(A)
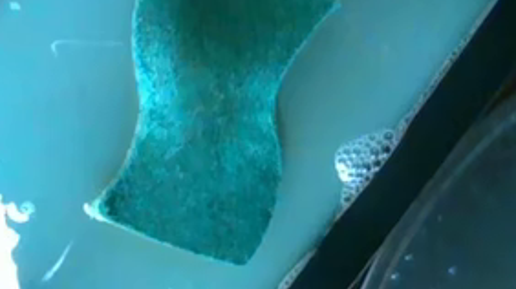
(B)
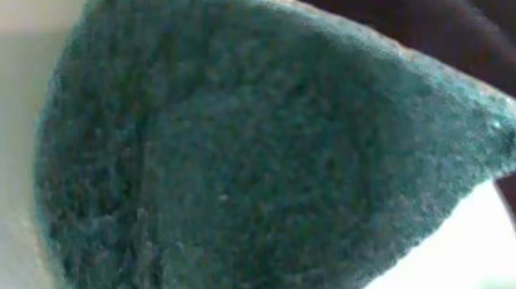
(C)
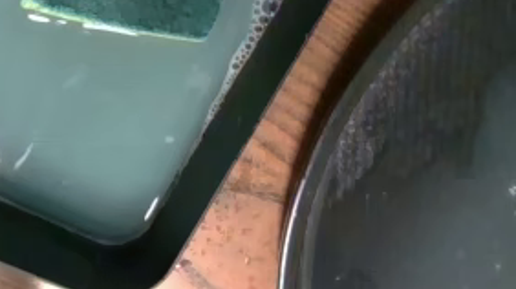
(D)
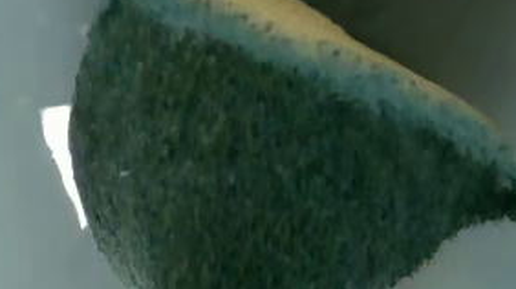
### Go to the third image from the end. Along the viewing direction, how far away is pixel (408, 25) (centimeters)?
12.7 cm

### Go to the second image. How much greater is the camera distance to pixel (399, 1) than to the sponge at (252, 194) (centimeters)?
2.5 cm

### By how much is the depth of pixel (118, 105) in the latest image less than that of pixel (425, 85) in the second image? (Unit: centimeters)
3.8 cm

